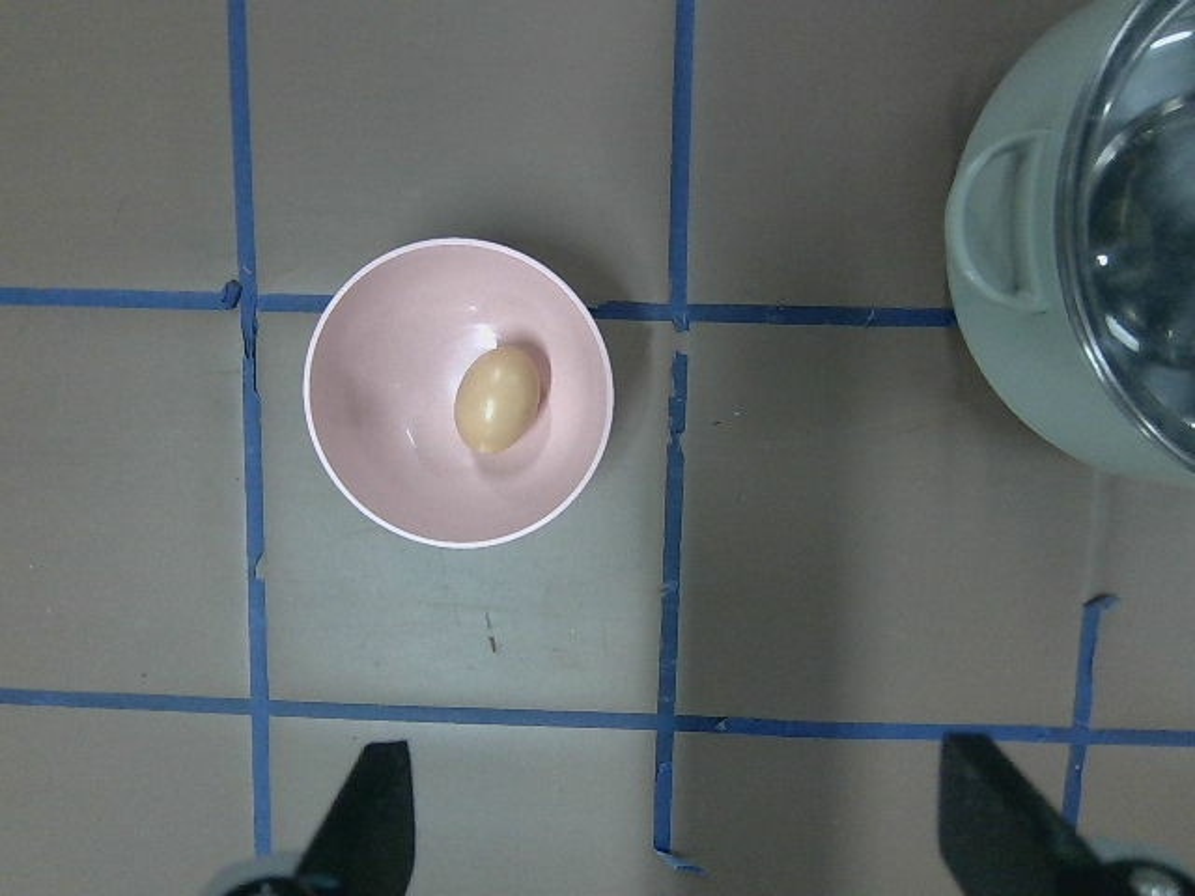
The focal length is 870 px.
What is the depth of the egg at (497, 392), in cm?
45.2
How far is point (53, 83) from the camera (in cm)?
46.8
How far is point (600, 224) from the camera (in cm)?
47.1
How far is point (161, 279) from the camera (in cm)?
48.1
